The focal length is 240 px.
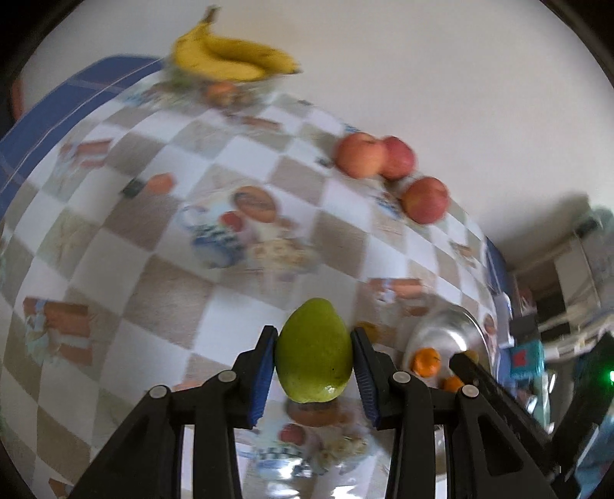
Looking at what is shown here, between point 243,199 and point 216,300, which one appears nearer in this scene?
point 216,300

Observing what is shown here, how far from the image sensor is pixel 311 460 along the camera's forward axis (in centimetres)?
15.8

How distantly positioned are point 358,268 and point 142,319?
0.217 meters

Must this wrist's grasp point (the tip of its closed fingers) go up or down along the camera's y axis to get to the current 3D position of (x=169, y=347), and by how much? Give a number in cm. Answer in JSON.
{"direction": "down", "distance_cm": 2.5}

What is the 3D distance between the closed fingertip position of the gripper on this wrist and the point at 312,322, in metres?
0.027

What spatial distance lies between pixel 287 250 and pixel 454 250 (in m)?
0.333

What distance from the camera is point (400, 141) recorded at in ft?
1.051

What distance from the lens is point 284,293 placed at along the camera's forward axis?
0.691 feet

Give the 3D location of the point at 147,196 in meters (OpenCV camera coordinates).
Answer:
(-0.159, -0.071, 0.181)

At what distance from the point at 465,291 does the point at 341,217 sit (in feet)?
0.828

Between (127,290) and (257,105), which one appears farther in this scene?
(257,105)

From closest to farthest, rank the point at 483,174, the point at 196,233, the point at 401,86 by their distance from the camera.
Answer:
the point at 196,233 < the point at 401,86 < the point at 483,174

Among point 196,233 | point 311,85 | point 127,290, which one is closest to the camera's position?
point 127,290

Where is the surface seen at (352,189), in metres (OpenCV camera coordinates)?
(0.056, -0.109, 0.302)

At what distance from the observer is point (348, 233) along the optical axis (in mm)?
265

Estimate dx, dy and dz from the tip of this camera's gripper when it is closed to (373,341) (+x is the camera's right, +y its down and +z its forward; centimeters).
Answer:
(5.9, 3.3, 8.1)

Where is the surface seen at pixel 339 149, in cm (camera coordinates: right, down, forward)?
(3.8, -16.2, 28.8)

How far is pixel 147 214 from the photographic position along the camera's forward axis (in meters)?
0.176

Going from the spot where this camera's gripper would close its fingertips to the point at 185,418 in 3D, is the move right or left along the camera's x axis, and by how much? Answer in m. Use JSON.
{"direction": "left", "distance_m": 0.043}

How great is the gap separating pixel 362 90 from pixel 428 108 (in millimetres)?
123

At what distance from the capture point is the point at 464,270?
36.2cm

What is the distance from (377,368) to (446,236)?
0.391 metres

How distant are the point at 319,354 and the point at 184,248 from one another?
153 millimetres

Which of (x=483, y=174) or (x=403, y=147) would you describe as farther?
(x=483, y=174)

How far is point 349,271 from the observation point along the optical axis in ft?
0.817

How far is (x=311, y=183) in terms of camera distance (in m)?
0.270

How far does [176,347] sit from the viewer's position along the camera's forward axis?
15.4cm
